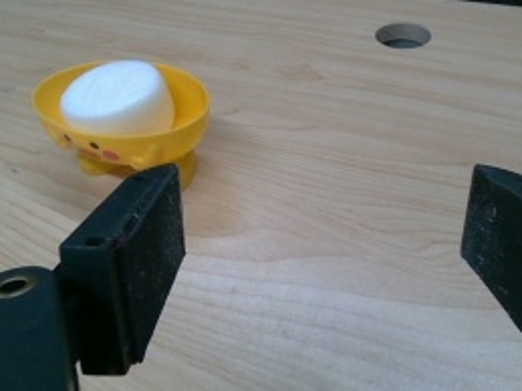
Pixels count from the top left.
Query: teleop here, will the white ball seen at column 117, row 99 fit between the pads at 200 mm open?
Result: Yes
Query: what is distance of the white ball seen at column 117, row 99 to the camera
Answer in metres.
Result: 0.255
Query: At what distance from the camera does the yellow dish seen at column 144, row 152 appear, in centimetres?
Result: 24.9
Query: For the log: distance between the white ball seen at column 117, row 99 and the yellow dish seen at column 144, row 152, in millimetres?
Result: 36
